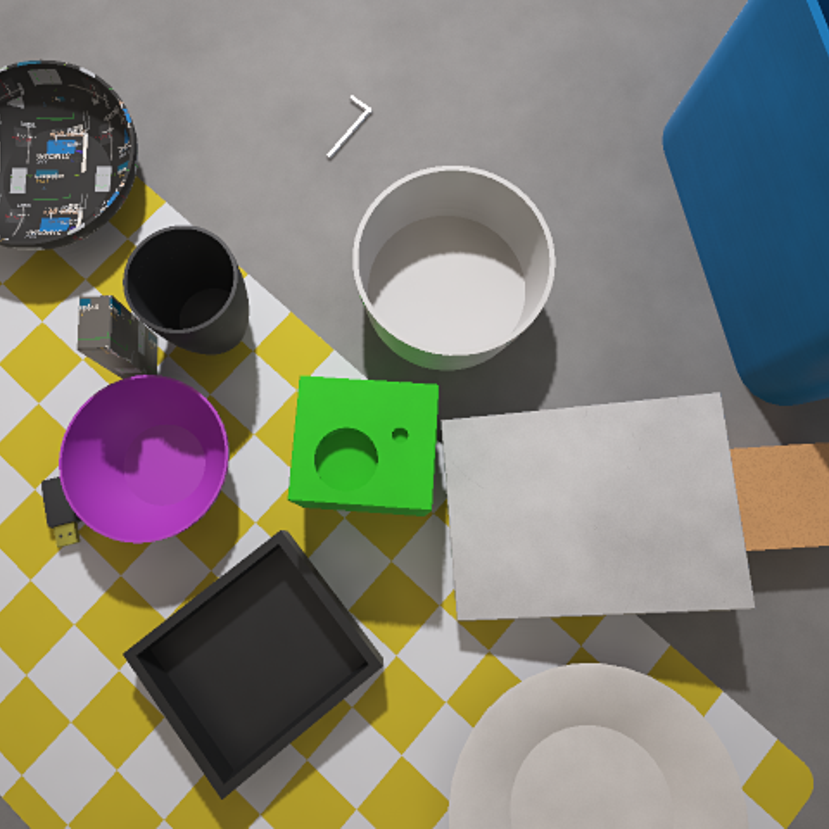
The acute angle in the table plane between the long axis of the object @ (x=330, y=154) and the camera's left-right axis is 52°.
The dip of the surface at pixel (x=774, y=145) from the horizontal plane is 90°.
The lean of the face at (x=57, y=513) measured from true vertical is 89°.
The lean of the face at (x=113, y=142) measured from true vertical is 58°.
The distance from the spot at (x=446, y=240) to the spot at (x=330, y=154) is 10 centimeters.
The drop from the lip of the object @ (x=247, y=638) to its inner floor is 2 centimeters.
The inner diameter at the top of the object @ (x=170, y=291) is 6 centimeters.
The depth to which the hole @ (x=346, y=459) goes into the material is 1 centimeter.
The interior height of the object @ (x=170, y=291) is 7 centimeters.
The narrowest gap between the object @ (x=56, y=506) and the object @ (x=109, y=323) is 6 centimeters.
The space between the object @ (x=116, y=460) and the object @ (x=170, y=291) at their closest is 2 centimeters.
